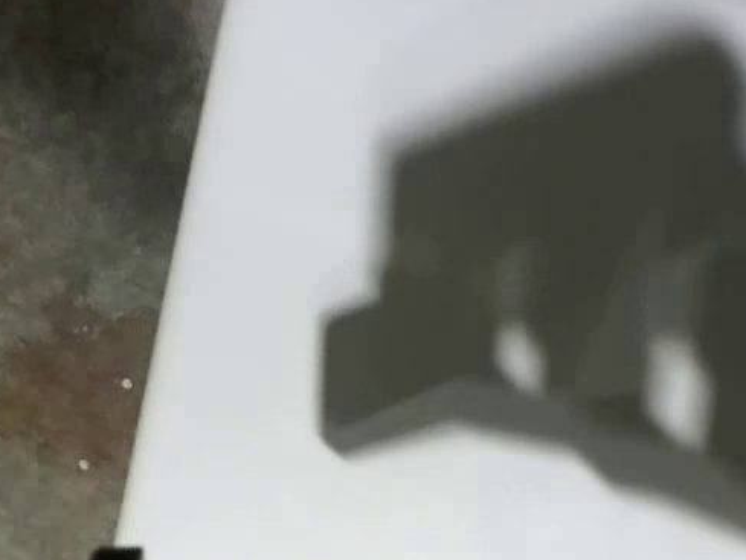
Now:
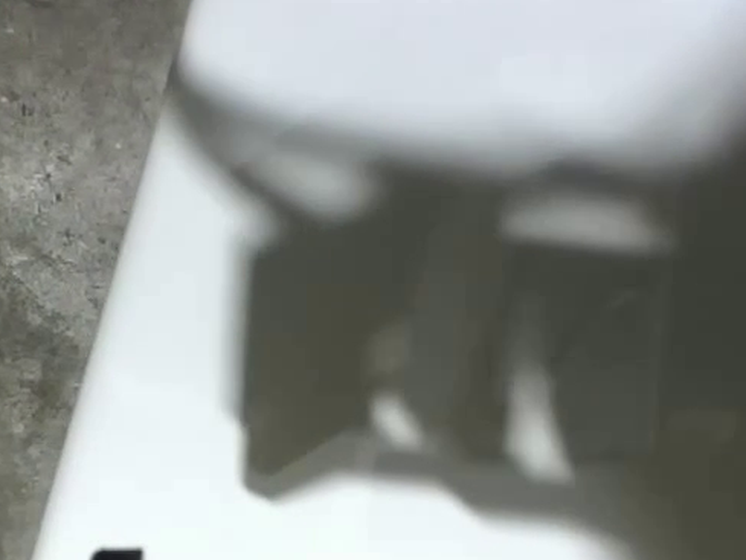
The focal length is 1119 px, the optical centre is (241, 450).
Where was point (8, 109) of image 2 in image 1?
out of view
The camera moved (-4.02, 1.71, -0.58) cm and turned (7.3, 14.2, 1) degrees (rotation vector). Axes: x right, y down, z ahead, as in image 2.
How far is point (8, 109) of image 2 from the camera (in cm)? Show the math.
In image 1: out of view, so can't triangulate
Depth by eye: about 100.8 cm
